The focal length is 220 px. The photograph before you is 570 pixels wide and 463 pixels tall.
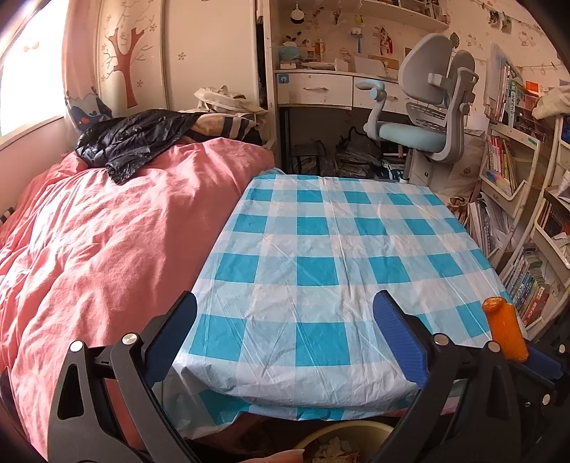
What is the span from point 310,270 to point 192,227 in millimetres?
208

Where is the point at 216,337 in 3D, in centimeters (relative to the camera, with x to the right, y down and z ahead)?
(-7.4, 11.5, 21.2)

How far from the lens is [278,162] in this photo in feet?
4.282

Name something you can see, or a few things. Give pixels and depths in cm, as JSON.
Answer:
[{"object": "grey desk chair", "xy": [428, 118], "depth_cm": 62.0}, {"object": "pink cover", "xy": [107, 232], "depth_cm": 29.1}, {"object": "black jacket", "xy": [135, 139], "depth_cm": 61.5}]

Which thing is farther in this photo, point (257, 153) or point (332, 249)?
point (257, 153)

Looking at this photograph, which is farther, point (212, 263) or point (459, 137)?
point (459, 137)

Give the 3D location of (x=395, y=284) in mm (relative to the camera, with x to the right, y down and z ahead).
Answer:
(155, 72, 269)

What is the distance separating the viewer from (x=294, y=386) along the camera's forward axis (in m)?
0.168

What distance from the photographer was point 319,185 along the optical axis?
0.523 m

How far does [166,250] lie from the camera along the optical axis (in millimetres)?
287

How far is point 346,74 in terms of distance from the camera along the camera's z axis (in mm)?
920

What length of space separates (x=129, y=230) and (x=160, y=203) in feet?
0.289

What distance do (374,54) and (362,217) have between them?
62.84 inches

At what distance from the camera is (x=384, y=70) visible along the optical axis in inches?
46.45

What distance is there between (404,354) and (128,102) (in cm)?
168.0

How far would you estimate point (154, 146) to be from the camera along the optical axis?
0.566 meters

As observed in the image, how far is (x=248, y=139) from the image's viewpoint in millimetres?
821

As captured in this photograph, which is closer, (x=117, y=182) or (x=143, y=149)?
(x=117, y=182)
